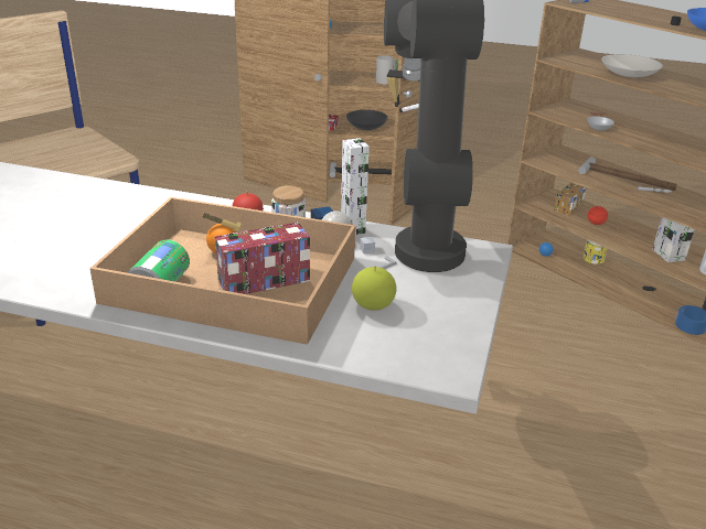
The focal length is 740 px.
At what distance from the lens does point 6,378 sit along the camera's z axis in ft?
6.966

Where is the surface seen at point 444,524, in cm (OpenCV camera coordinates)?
(21.3, 60.9, 172.7)

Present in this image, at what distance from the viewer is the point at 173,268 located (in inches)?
52.53

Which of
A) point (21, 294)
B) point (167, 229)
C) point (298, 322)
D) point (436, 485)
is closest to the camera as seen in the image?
point (298, 322)

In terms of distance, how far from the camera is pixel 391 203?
115.76 inches

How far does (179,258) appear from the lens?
135.5 centimetres

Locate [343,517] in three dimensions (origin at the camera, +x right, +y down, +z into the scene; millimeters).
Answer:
(-22, 596, 1735)

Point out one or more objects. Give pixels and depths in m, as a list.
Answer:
- box (263, 258): 1.336 m

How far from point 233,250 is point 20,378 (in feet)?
3.827

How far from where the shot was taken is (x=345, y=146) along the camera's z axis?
58.50 inches

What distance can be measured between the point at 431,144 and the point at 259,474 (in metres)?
0.965

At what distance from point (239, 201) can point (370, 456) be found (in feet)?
2.525

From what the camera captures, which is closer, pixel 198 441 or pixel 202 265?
pixel 202 265

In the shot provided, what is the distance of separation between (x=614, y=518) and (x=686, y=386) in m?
0.609

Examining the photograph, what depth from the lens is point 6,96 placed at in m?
2.365

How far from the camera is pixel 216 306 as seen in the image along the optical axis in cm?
125.3

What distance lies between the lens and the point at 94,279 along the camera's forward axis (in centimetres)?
129.7
